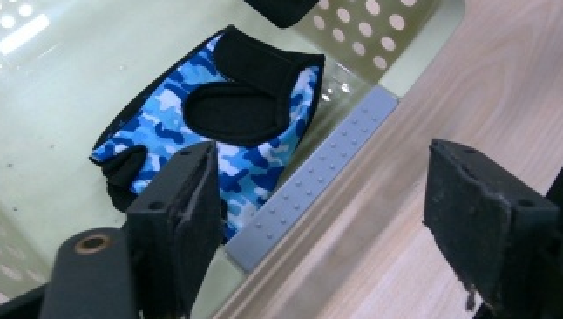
Can the camera see the glove right now?
yes
